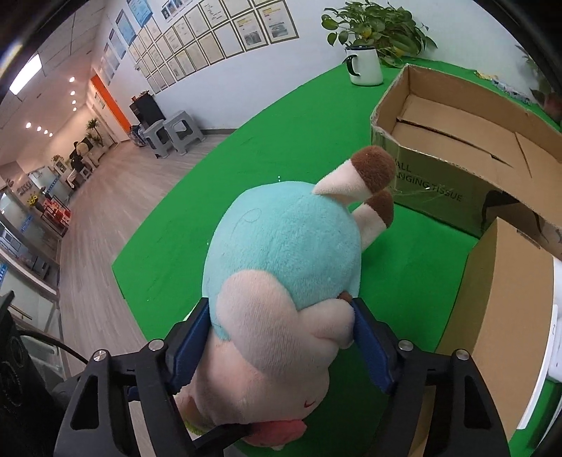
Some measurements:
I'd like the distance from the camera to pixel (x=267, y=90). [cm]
139.4 centimeters

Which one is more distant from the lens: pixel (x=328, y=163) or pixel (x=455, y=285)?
pixel (x=328, y=163)

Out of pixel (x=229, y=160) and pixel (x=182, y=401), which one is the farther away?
pixel (x=229, y=160)

